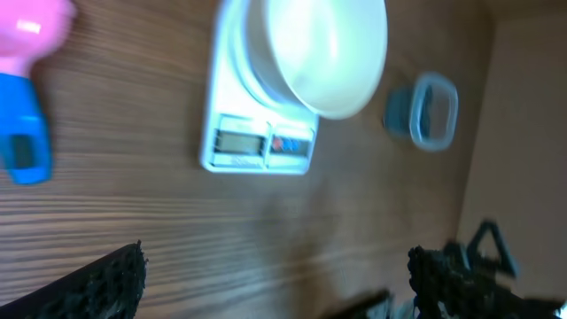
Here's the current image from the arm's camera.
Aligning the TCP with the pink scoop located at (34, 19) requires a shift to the left.
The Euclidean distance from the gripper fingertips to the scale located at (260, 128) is 0.24 meters.
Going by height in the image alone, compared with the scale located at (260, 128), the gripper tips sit lower.
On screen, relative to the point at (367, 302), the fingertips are higher.
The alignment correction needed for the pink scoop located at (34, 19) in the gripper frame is 0.16 meters to the left and 0.07 meters up.
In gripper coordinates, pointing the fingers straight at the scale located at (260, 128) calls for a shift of 0.03 meters to the left and 0.04 meters down.
